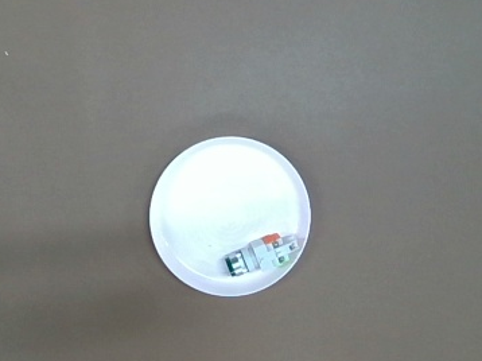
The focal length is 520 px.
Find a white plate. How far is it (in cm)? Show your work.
Position in the image: (218, 200)
Endpoints: (150, 216), (311, 216)
Size in pixels = 311 − 150 = 161 px
True size ≈ 18.6 cm
Depth = focal length × true size ÷ size in pixels = 520 × 18.6 ÷ 161 = 60.1 cm
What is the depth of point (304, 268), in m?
0.62
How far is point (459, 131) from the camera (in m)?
0.60
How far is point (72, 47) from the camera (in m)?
0.60
